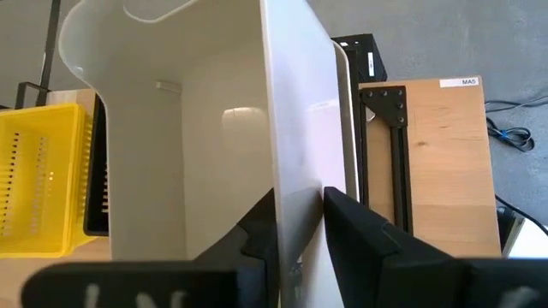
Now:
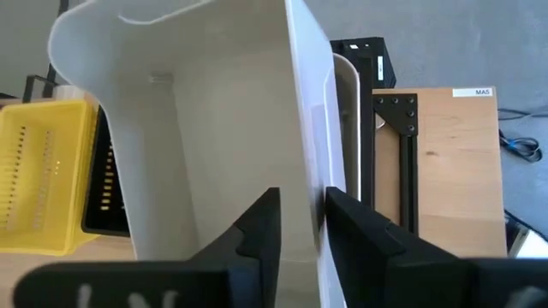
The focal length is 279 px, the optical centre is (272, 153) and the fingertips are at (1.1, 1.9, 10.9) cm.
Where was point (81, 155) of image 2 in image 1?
[75, 158]
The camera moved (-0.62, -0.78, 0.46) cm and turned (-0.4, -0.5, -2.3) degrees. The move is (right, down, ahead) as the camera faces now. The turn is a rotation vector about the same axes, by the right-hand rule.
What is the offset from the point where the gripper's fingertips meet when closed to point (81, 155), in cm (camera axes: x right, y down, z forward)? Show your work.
In image 1: (75, 158)
Lens distortion: small
Without the rotation = (75, 158) rotated by (0.4, 0.5, 2.3) degrees = (79, 148)
Disparity in y = 148 - 155 = -7 px, too small to triangulate
Depth ≈ 27.8 cm
Right of the camera ≈ -19.3 cm
Down from the camera ≈ 0.2 cm
Offset = (right, down, depth) - fingertips = (-19.3, 0.2, 27.8) - (1.1, 1.9, 10.9) = (-20.4, -1.7, 16.9) cm
Between the fingers? no
